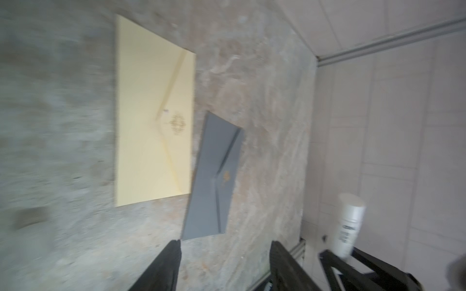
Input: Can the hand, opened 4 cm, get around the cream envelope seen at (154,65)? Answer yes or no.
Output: No.
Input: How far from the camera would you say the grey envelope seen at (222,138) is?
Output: That's 33.1 cm.
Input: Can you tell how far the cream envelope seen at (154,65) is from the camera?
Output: Approximately 22.9 cm.
